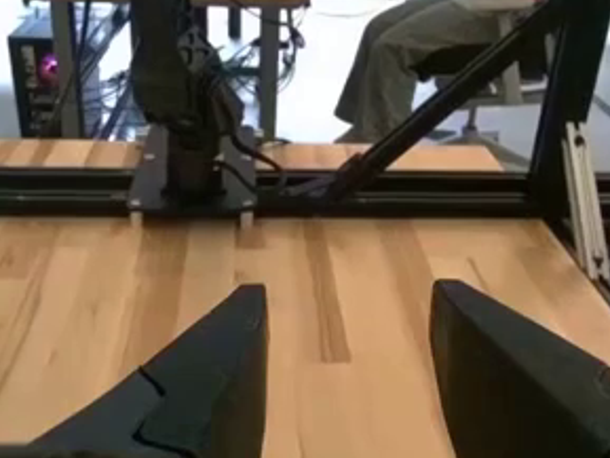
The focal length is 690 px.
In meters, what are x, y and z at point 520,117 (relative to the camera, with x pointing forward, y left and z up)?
(2.742, -0.860, 0.450)

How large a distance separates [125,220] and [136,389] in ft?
2.05

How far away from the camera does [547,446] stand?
7.0 centimetres

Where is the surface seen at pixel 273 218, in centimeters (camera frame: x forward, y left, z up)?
(69.4, 3.3, 1.1)

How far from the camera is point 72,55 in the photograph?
190.6cm

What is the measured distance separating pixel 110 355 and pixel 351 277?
8.55 inches

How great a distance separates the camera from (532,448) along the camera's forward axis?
0.07 metres

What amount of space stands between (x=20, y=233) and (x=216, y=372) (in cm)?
62.0

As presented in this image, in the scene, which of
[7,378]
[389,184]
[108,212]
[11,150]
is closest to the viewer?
[7,378]

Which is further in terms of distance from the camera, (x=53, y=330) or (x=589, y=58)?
(x=589, y=58)

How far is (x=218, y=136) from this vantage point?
0.65 meters

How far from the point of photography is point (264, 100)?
194.0cm

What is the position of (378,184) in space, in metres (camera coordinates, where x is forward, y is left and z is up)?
(0.729, -0.078, 0.048)

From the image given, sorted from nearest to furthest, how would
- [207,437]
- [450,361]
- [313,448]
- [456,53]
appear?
[207,437], [450,361], [313,448], [456,53]

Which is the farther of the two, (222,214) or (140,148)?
(140,148)

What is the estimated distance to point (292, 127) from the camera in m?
2.69

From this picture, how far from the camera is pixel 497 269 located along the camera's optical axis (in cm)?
63.7

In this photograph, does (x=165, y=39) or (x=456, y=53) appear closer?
(x=165, y=39)

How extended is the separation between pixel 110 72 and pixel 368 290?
2.41m

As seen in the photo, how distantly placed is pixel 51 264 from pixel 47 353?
119mm

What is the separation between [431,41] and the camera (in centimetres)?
219.7

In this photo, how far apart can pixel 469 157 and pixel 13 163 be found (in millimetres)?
529

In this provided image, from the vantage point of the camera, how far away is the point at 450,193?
2.393 feet
